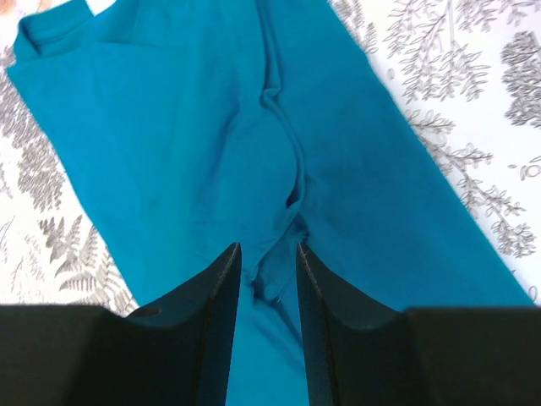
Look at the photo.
Input: does the gripper need to shift left to line up with the teal cloth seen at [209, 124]
Output: Yes.
Input: Moving forward 25 cm along where it's aimed, does the hand stay short of the teal cloth?
Output: No.
